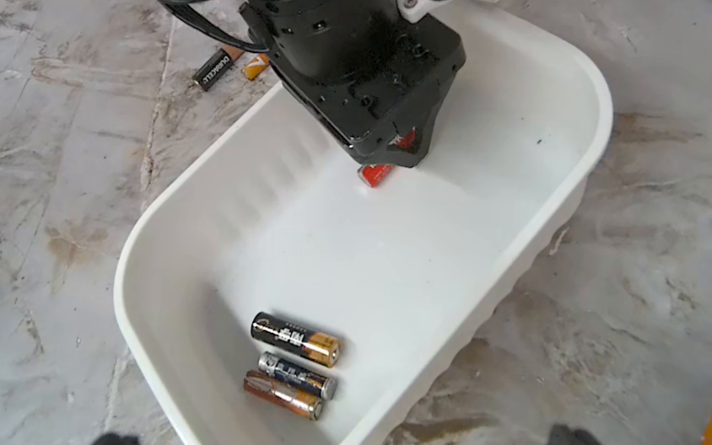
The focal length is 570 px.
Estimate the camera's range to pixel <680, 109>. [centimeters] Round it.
32 cm
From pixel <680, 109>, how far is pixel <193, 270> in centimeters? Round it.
29 cm
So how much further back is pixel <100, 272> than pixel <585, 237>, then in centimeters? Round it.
8 cm
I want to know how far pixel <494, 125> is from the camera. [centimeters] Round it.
34 cm
